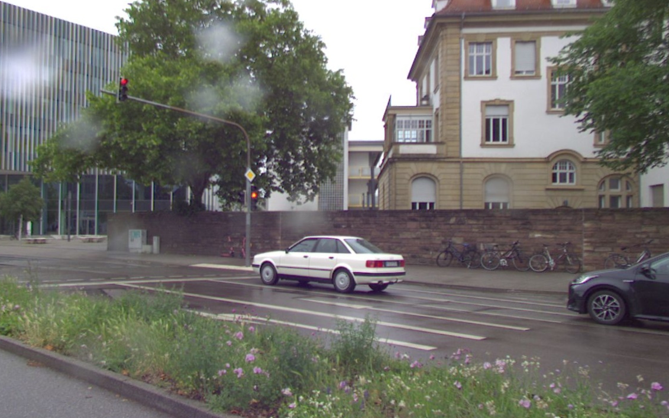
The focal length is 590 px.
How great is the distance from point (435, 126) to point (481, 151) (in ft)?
16.1

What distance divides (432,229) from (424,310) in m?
12.2

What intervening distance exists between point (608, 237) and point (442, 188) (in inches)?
719

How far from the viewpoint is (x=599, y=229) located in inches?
850

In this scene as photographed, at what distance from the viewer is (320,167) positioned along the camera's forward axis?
119ft

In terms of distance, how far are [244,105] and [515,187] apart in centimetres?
2068

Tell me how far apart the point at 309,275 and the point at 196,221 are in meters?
17.4

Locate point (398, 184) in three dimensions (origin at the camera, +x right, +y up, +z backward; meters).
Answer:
(4.14, 1.53, -39.38)

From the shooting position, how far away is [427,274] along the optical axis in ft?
72.6

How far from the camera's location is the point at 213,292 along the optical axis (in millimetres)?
14515

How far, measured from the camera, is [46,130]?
71775mm

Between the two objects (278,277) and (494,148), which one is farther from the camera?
(494,148)

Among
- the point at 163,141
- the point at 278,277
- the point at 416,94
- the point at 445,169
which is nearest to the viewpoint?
the point at 278,277

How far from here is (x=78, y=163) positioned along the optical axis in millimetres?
28202

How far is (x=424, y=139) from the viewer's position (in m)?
44.6

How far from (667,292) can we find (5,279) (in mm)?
11429

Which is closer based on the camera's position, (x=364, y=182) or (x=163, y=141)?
(x=163, y=141)

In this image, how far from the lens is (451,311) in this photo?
12.3 m

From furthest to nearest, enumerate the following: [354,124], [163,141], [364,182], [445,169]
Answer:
[364,182] > [445,169] > [354,124] > [163,141]

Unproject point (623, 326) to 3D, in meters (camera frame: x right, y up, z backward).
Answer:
(4.98, -1.99, -10.92)

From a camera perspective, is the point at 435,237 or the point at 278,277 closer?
the point at 278,277

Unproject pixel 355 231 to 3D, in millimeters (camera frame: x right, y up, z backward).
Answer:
(880, -960, -26281)

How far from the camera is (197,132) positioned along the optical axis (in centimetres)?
2496
